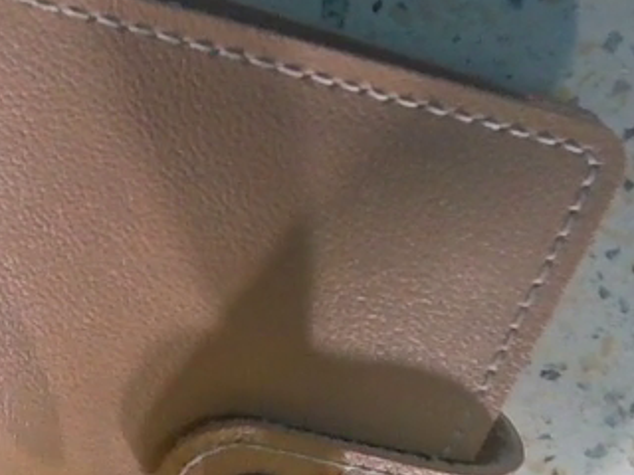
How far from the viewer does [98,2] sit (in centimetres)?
6.9

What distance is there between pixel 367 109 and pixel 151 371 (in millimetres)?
37

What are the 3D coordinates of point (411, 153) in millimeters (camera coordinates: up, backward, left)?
(8, -79, -9)

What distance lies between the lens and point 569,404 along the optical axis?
0.386ft

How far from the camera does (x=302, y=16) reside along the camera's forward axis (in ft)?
0.30

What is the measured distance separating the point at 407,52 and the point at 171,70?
3.4 centimetres

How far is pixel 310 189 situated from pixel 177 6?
0.073 ft

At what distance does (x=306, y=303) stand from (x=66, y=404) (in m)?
0.03

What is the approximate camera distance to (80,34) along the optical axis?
7.0 centimetres

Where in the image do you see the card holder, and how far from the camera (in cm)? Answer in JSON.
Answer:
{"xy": [216, 226], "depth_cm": 7.9}

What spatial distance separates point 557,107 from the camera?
8.7 cm

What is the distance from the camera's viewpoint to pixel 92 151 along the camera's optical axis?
0.07m

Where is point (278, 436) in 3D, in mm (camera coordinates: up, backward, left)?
(-23, -88, 5)

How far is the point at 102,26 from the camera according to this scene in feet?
0.23

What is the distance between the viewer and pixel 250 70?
74 millimetres
